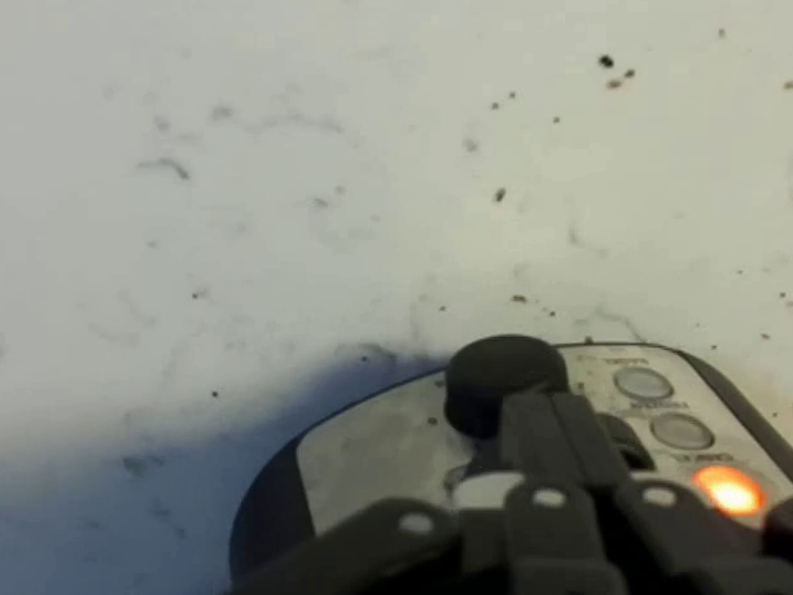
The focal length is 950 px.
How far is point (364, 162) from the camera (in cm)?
22.4
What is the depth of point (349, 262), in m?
0.236
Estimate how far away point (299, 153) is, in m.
0.220
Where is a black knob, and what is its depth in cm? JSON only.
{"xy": [502, 366], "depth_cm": 20.8}
